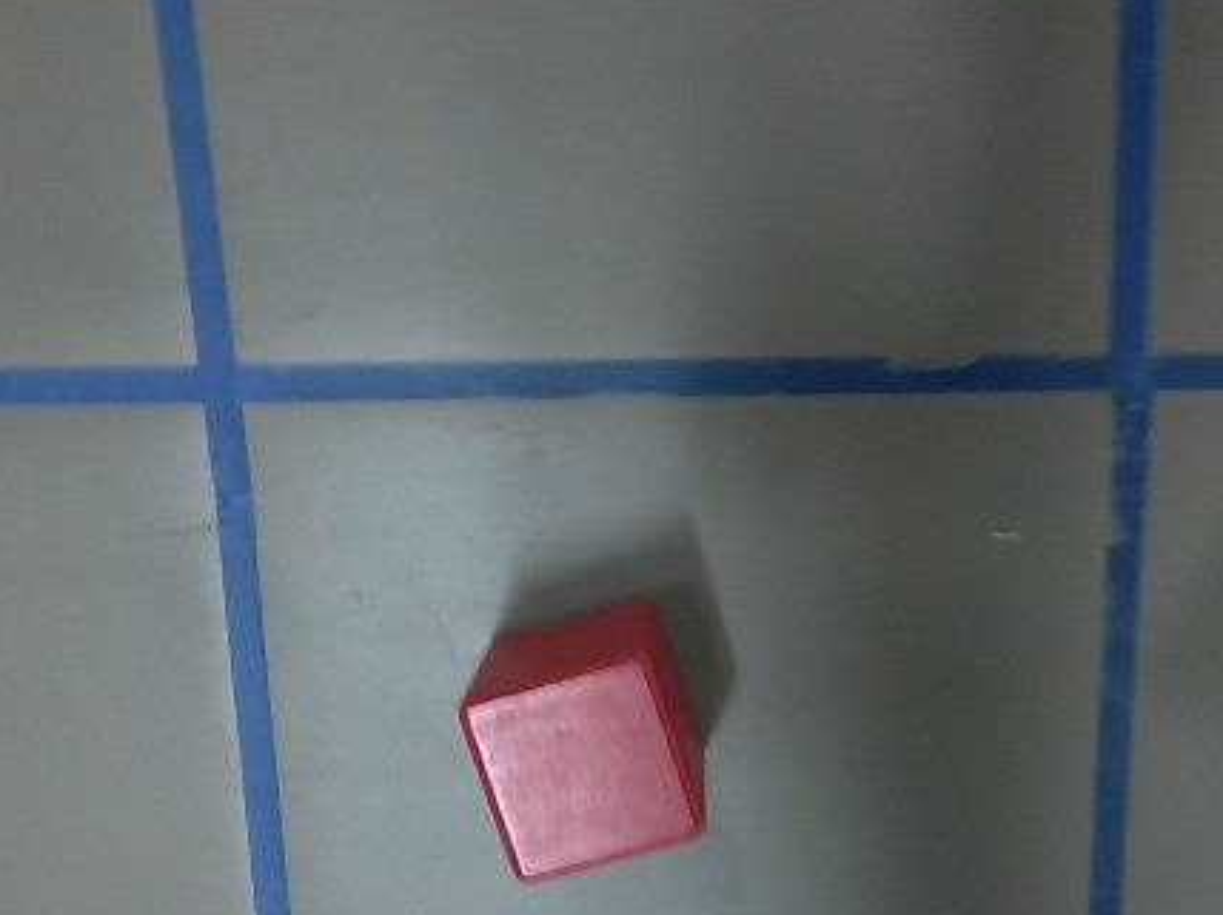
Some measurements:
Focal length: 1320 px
Input: how far away is the red block from the camera in this shot
A. 64 cm B. 31 cm
Output: B. 31 cm
Input: Is the red block's width under 2 cm?
A. No B. Yes
Output: A. No
